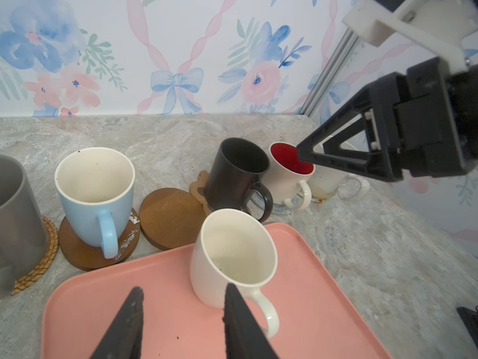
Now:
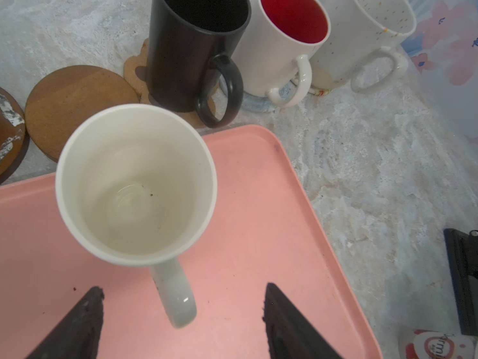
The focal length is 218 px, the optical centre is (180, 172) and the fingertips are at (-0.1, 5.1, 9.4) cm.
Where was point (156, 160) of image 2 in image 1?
[230, 242]
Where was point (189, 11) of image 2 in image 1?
[238, 162]
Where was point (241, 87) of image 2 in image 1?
[271, 200]
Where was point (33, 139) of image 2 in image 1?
[144, 232]
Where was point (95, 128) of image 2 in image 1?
[211, 220]
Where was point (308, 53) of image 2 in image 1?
[305, 179]
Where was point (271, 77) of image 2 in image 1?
[285, 192]
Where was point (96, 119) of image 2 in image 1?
[209, 217]
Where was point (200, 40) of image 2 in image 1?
[244, 176]
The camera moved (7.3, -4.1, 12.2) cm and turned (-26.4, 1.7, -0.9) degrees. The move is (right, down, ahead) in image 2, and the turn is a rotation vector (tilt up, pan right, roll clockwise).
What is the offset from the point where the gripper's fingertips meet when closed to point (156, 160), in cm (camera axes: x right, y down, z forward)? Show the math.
Same point in image 1: (230, 242)
Lens distortion: small
With the camera's turn undone = (230, 242) rotated by (26.4, -1.7, 0.9) degrees = (221, 140)
Parallax in x = 221 - 156 = 65 px
Pixels from centre = 221 - 180 = 41 px
Depth = (focal length · move right - pixels from centre · move ahead) / parallax = (218 · 7.3 - 41 · 12.2) / 65 = (1591.4 - 500.2) / 65 = 1091.2 / 65 = 16.8 cm
Right of the camera = (x - centre x) · depth / focal length = (156 - 180) · 16.8 / 218 = -1.8 cm
Down from the camera = (y - centre y) · depth / focal length = (160 - 172) · 16.8 / 218 = -0.9 cm
From the fingertips = (right, down, depth) - fingertips = (-1.8, -0.9, 16.8) - (-0.1, 5.1, 9.4) = (-1.7, -6.0, 7.4) cm
Would closing now pinch that exact spot? no
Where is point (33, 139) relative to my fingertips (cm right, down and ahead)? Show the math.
Same point in image 1: (144, 232)
Lens distortion: small
With the camera's turn undone = (144, 232) rotated by (26.4, -1.7, 0.9) degrees = (138, 129)
Parallax in x = 138 - 33 = 105 px
Pixels from centre = 138 - 180 = -42 px
Depth = (focal length · move right - pixels from centre · move ahead) / parallax = (218 · 7.3 - (-42) · 12.2) / 105 = (1591.4 - (-512.4)) / 105 = 2103.8 / 105 = 20.0 cm
Right of the camera = (x - centre x) · depth / focal length = (33 - 180) · 20.0 / 218 = -13.5 cm
Down from the camera = (y - centre y) · depth / focal length = (139 - 172) · 20.0 / 218 = -3.0 cm
From the fingertips = (right, down, depth) - fingertips = (-13.5, -3.0, 20.0) - (-0.1, 5.1, 9.4) = (-13.4, -8.1, 10.6) cm
Would closing now pinch that exact spot? no
